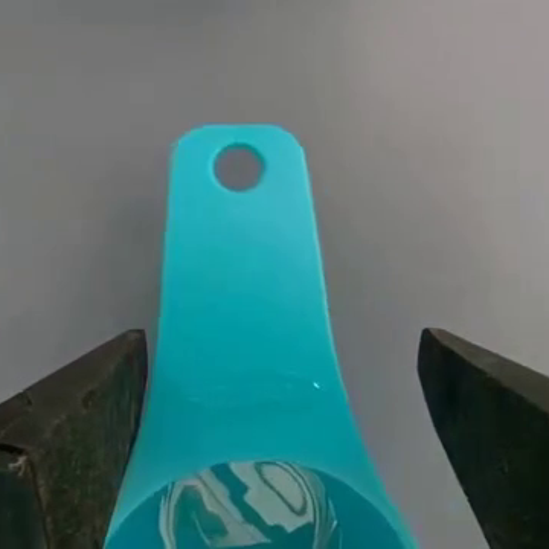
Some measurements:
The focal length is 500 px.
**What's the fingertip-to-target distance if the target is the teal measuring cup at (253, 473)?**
~0.026m

